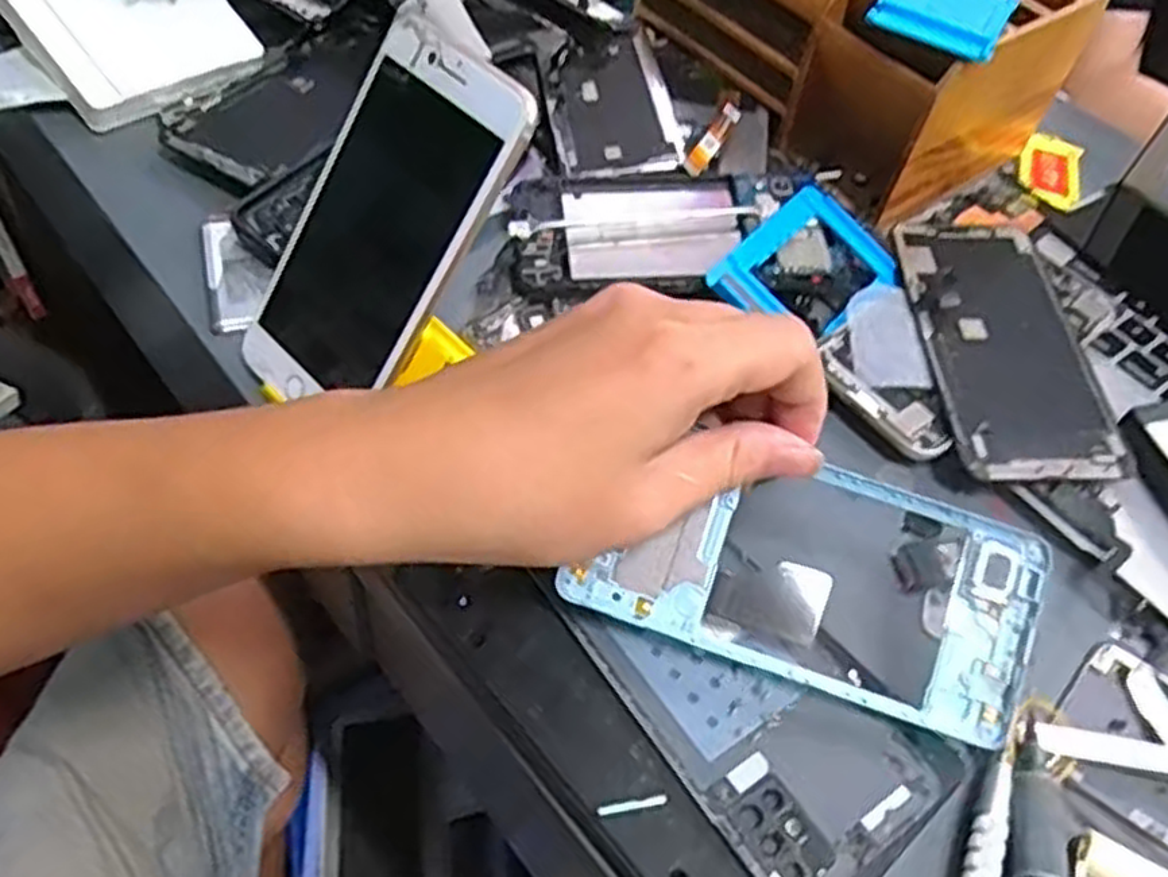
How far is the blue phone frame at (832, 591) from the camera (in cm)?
31.3
